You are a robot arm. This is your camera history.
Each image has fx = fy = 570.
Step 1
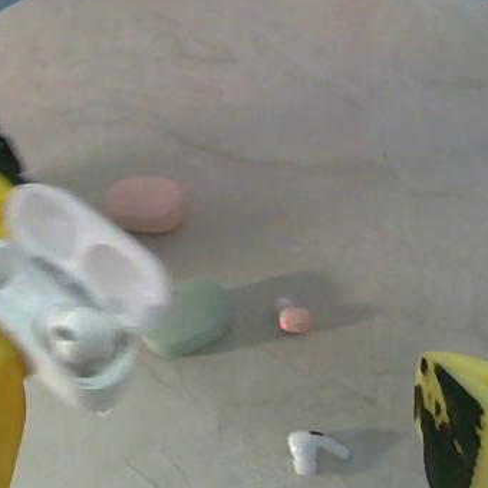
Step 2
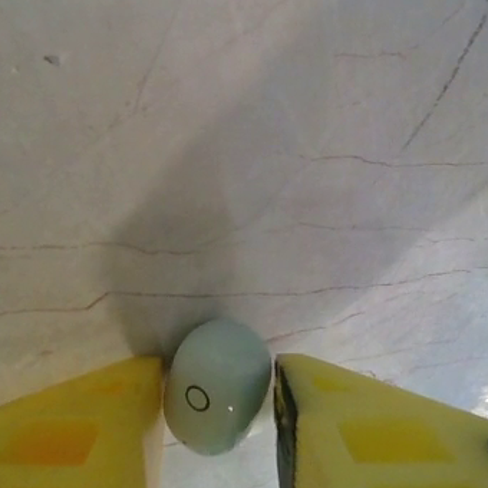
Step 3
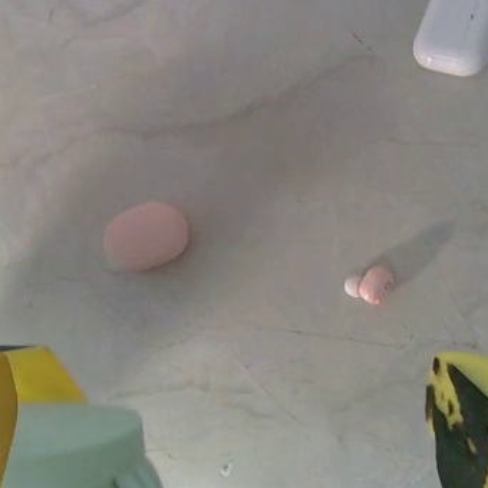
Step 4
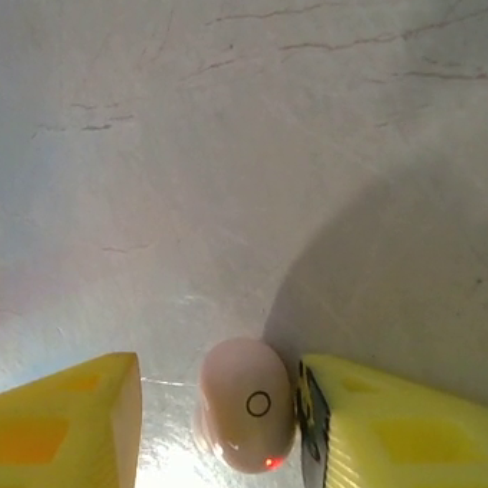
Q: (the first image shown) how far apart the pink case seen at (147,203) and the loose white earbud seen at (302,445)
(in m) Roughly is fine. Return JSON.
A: {"value_m": 0.20}
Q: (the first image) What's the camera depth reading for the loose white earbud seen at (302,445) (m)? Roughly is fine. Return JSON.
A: {"value_m": 0.30}
